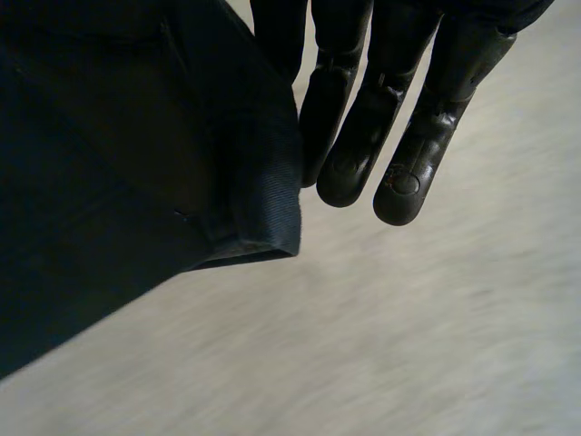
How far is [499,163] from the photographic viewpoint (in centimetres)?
71.3

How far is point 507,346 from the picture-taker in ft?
2.117

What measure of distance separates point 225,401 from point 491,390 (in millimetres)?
463

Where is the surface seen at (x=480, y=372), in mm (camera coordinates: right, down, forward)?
(341, 279, 625)

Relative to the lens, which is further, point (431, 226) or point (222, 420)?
point (431, 226)

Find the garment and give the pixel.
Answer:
[118,154]

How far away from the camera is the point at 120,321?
20.38 inches

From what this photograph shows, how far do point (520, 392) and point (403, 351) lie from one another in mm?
241

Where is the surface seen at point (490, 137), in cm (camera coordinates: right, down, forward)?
(41.1, -15.7, 71.8)

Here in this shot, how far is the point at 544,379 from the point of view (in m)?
0.650

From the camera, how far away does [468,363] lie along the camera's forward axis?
0.624 metres

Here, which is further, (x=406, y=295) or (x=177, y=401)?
(x=406, y=295)

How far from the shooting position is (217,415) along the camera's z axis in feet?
1.716

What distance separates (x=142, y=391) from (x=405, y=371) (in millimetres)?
414

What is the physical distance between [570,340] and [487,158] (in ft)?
1.250

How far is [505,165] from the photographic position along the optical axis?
71.4 centimetres

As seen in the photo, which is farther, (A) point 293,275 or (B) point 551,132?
(B) point 551,132

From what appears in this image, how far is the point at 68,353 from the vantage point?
0.496 m
